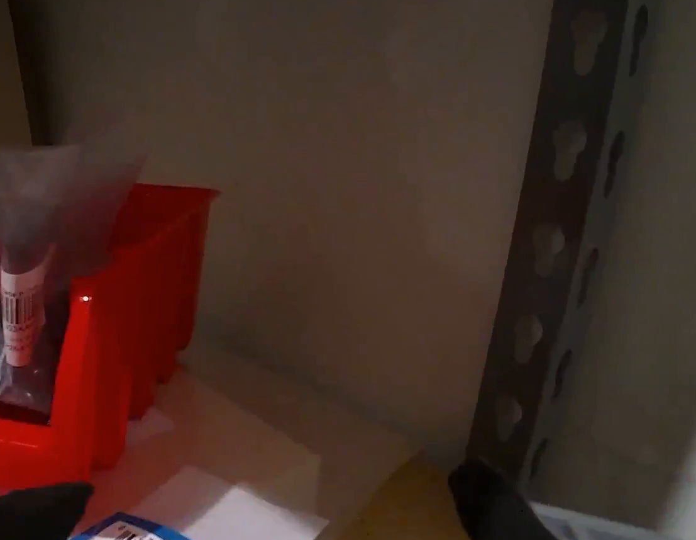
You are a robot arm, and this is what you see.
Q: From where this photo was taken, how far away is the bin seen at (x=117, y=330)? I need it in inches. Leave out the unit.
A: 6.1
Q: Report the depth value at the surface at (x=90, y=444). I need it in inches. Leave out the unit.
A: 5.5
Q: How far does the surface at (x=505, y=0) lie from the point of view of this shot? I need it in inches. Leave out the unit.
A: 9.6
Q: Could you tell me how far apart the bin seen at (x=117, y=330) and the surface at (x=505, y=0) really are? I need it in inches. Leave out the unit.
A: 7.6
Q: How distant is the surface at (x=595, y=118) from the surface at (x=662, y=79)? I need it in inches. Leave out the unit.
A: 1.1
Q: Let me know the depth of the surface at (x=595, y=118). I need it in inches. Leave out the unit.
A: 8.7
